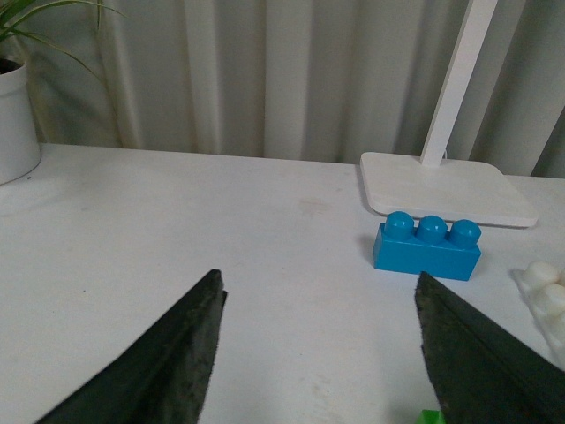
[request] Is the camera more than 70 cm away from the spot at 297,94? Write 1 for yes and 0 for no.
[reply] 0
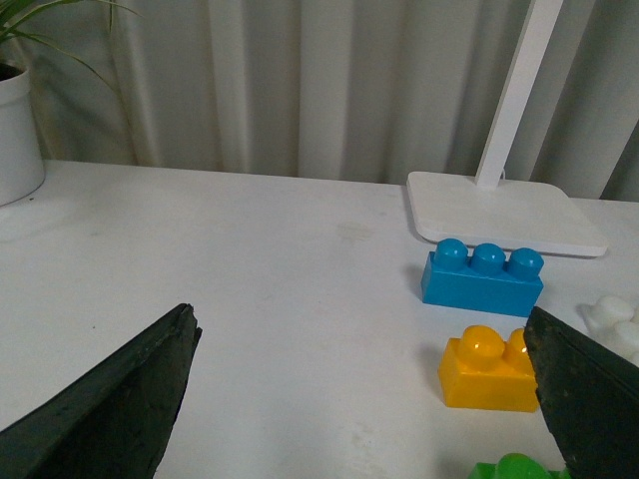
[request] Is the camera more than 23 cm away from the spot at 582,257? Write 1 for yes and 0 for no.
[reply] 1
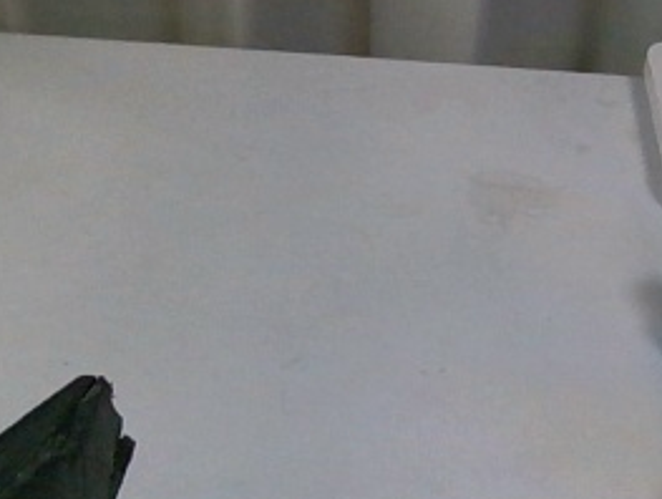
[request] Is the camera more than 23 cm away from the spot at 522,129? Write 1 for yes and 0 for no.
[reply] 1
